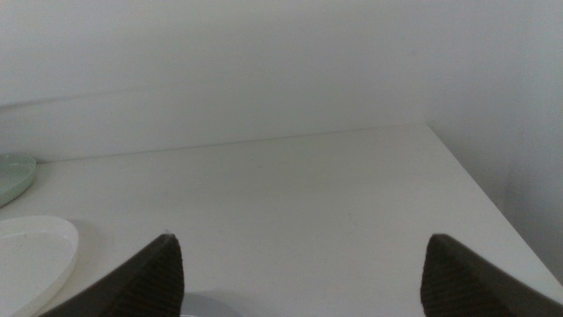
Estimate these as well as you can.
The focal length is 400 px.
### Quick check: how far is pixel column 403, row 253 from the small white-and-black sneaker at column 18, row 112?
I'd need a view that shows the small white-and-black sneaker, and this one doesn't.

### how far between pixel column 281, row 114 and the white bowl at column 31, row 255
Somewhere around 38 cm.

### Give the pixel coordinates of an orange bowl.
I can't tell, because I don't see any orange bowl.

